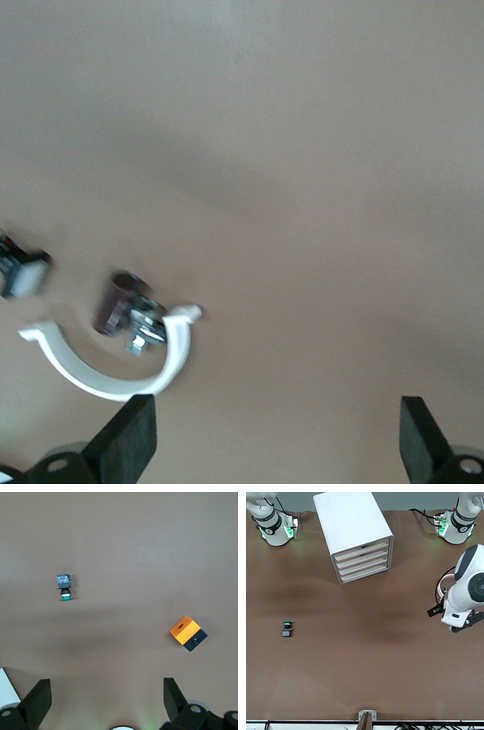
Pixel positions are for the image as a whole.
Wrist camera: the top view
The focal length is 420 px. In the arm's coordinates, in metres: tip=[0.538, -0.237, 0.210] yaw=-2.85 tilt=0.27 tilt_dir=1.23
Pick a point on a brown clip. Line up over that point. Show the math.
Brown clip: at (119, 305)
Where the gripper would land: (331, 257)
Error right in the image ≈ -0.201 m
Error up in the image ≈ -0.046 m
Image right, in the arm's axes = (cos(yaw), sin(yaw)) = (cos(-2.85), sin(-2.85)) = (-0.958, -0.287)
Image up, in the arm's axes = (-sin(yaw), cos(yaw)) = (0.287, -0.958)
Move = error right · image right + error up · image up = -0.201 · (-0.958, -0.287) + (-0.046) · (0.287, -0.958) = (0.179, 0.102) m
New position = tip + move = (0.538, -0.237) + (0.179, 0.102) = (0.717, -0.135) m
Length of the move = √(0.179² + 0.102²) = 0.206 m
Lined up to begin with (within 0.02 m)? 0.206 ≥ 0.02, so no
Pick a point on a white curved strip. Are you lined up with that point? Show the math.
White curved strip: at (114, 387)
Where the gripper would land: (331, 257)
Error right in the image ≈ -0.237 m
Error up in the image ≈ -0.153 m
Image right, in the arm's axes = (cos(yaw), sin(yaw)) = (cos(-2.85), sin(-2.85)) = (-0.958, -0.287)
Image up, in the arm's axes = (-sin(yaw), cos(yaw)) = (0.287, -0.958)
Move = error right · image right + error up · image up = -0.237 · (-0.958, -0.287) + (-0.153) · (0.287, -0.958) = (0.183, 0.215) m
New position = tip + move = (0.538, -0.237) + (0.183, 0.215) = (0.721, -0.022) m
Length of the move = √(0.183² + 0.215²) = 0.282 m
Lined up (within 0.02 m)? 0.282 ≥ 0.02, so no
